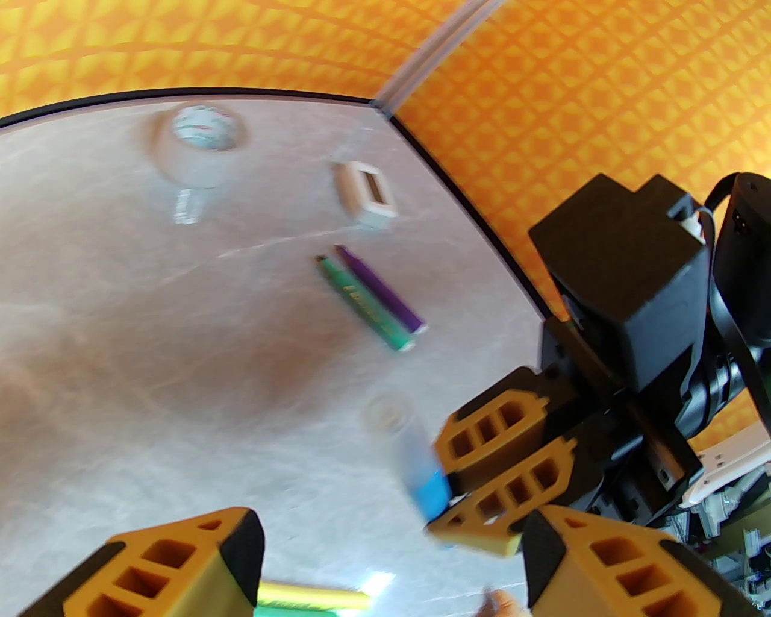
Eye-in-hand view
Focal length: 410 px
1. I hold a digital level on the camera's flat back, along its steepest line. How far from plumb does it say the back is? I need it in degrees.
39 deg.
